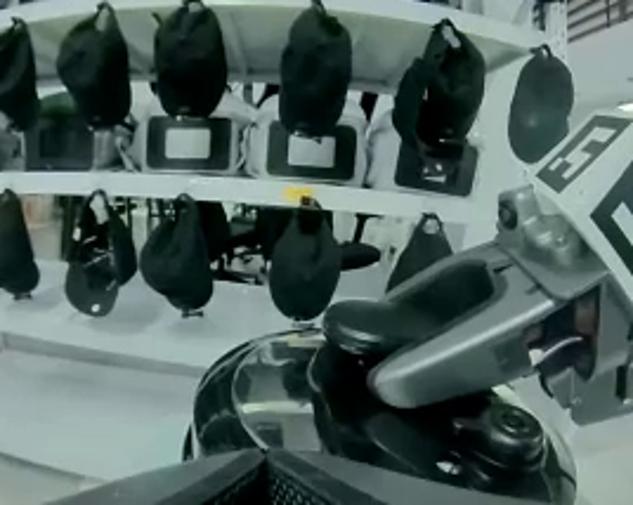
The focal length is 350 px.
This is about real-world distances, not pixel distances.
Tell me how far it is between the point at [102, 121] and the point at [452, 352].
0.795 m
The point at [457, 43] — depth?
0.676 m
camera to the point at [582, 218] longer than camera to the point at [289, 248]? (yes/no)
no
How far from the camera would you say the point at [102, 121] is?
0.666 m
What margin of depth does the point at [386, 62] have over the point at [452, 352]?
0.837 m
